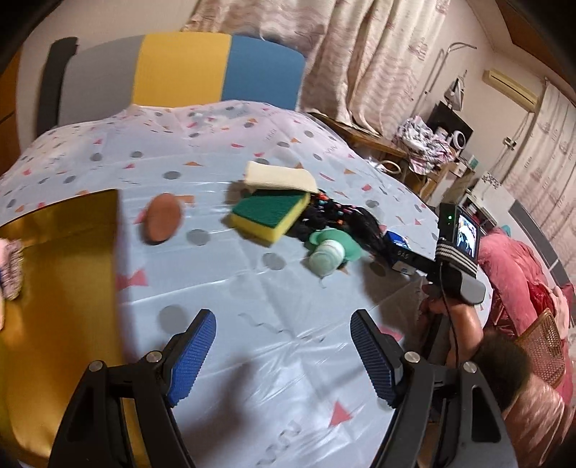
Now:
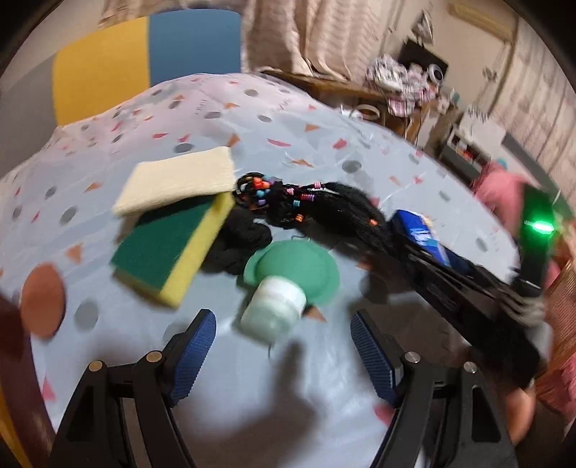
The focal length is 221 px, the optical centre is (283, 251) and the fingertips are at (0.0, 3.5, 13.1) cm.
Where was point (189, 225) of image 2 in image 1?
[289, 204]
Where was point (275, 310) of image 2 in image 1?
[333, 254]
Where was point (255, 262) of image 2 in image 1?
[317, 235]
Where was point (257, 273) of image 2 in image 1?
[318, 239]
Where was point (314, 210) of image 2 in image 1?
[349, 220]
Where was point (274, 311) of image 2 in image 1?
[332, 254]
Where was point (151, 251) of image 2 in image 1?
[266, 210]
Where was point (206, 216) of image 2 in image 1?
[299, 202]
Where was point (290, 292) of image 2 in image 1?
[340, 248]
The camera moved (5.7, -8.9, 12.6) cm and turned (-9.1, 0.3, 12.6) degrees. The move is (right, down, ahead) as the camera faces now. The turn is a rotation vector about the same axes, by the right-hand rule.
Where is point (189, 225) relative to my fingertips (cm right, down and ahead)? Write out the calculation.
In image 1: (289, 204)
Lens distortion: too large to triangulate
Depth by eye ≈ 14.6 cm
Right of the camera ≈ -6.7 cm
Down from the camera ≈ -1.8 cm
From the fingertips = (right, down, depth) - fingertips = (-6.7, -1.8, 14.6) - (0.0, 3.5, 13.1) = (-6.7, -5.3, 1.5) cm
Between the fingers? no
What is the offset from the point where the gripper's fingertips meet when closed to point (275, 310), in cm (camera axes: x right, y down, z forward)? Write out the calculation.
In image 1: (333, 254)
Lens distortion: small
With the camera's turn undone = (333, 254) rotated by (9.1, -0.3, -12.6) degrees = (328, 208)
Shift in y = 208 - 310 = -102 px
Pixels from centre = 208 - 251 = -43 px
Depth = (focal length · move down - pixels from centre · move ahead) / shift = (221 · (-8.9) - (-43) · 12.6) / (-102) = (-1966.9 - (-541.8)) / (-102) = -1425.1 / (-102) = 14.0 cm
Right of the camera = (x - centre x) · depth / focal length = (275 - 283) · 14.0 / 221 = -0.5 cm
Down from the camera = (y - centre y) · depth / focal length = (310 - 251) · 14.0 / 221 = 3.7 cm
From the fingertips = (right, down, depth) - fingertips = (-0.5, 3.7, 14.0) - (0.0, 3.5, 13.1) = (-0.5, 0.2, 0.9) cm
Between the fingers? maybe
